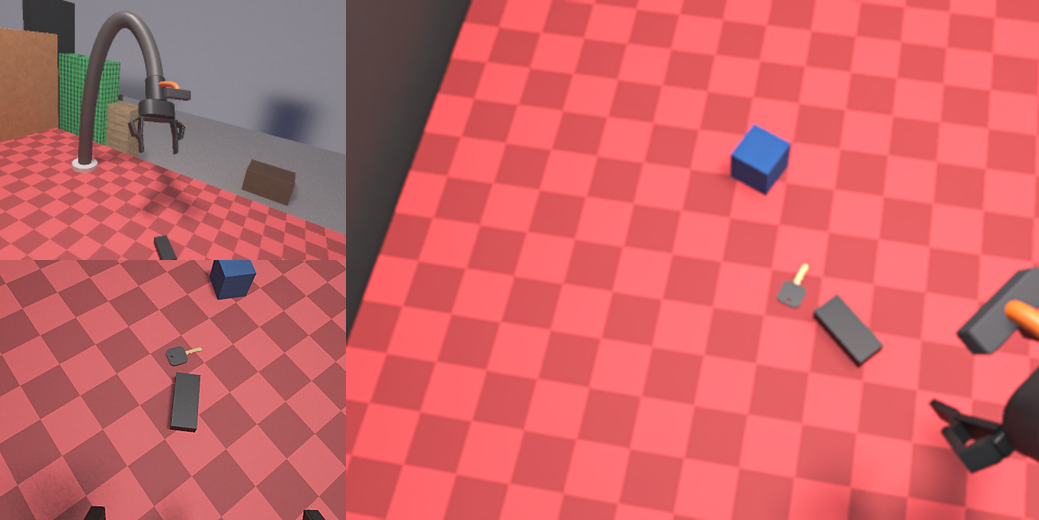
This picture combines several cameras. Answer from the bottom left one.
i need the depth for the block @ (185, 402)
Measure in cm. 35.3
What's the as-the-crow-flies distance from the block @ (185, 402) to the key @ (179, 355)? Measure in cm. 7.9
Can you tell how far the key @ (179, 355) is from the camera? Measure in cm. 39.7
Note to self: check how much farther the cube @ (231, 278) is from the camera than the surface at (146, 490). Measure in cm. 8.0
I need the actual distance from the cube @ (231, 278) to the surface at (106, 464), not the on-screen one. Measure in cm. 31.4
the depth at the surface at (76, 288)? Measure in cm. 43.2
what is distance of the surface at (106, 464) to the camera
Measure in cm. 33.4
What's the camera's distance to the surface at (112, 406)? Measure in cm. 36.3
